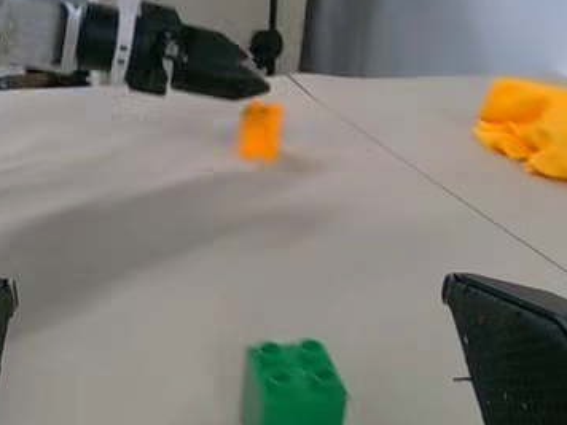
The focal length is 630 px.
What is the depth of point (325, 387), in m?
0.223
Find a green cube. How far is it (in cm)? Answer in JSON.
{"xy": [293, 403], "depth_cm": 22.2}
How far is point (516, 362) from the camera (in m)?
0.082
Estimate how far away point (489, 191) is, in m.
0.497
